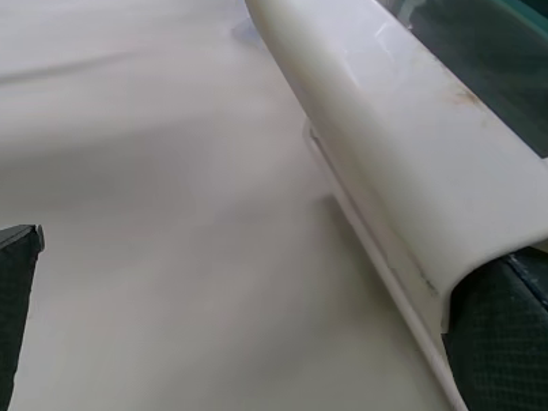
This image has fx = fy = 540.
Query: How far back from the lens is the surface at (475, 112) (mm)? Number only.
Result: 96
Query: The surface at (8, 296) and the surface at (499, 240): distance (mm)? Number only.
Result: 73
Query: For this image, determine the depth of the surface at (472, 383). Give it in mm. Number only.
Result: 81
